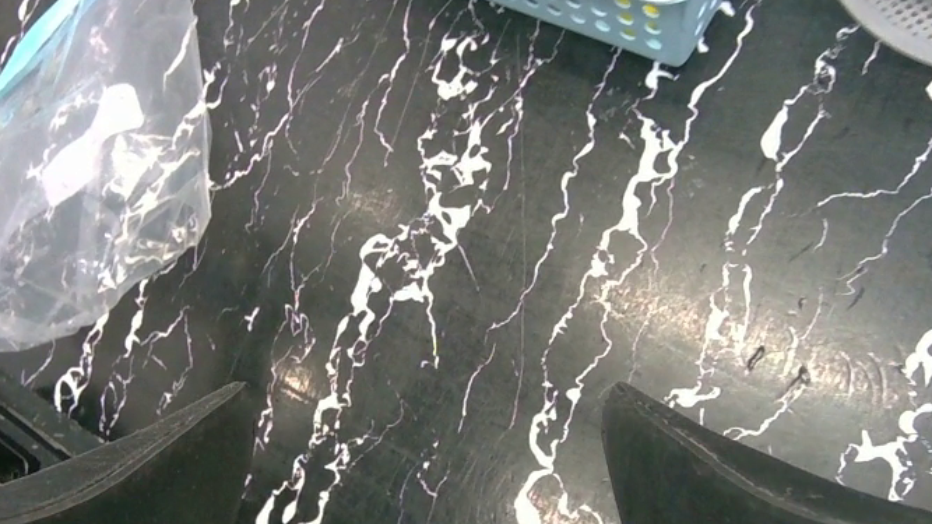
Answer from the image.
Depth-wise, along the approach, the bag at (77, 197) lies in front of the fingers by 30 cm.
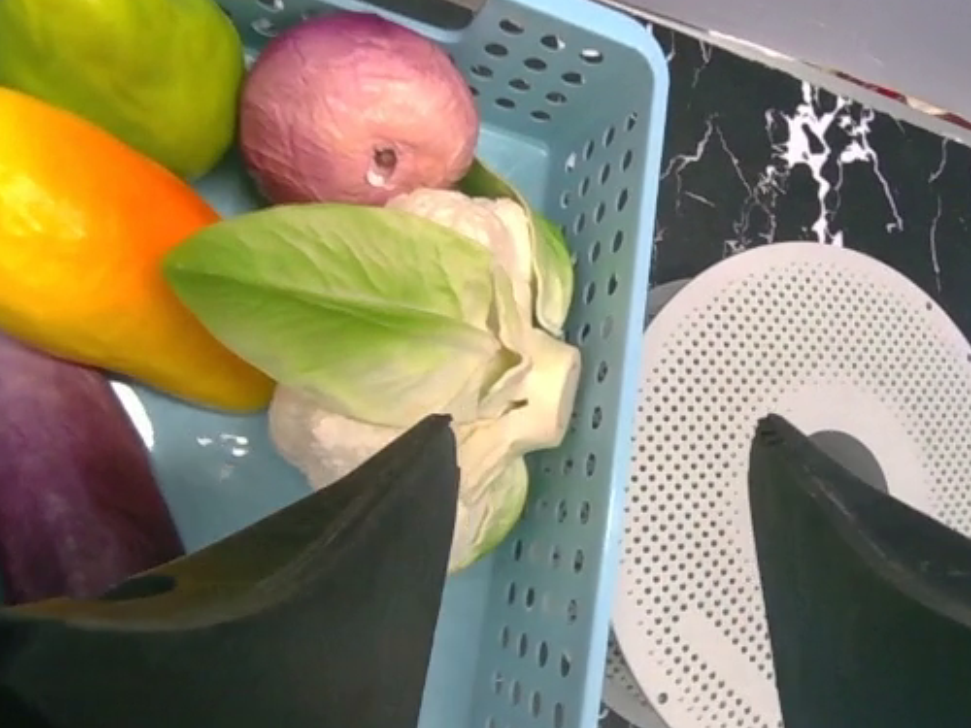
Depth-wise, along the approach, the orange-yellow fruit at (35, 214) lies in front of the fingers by 7 cm.
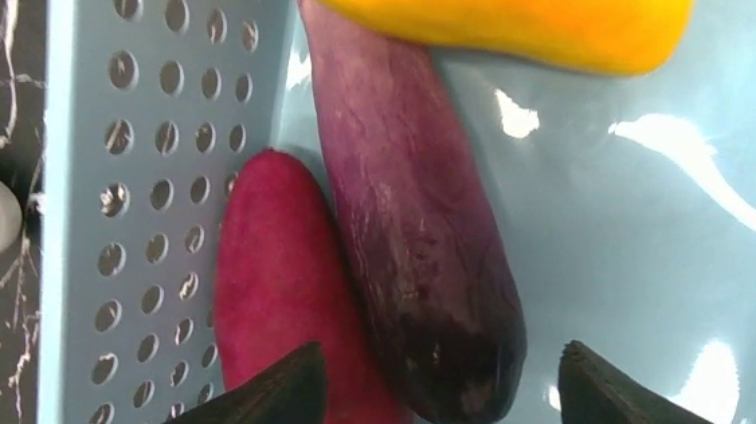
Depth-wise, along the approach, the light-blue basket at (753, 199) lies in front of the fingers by 4 cm.
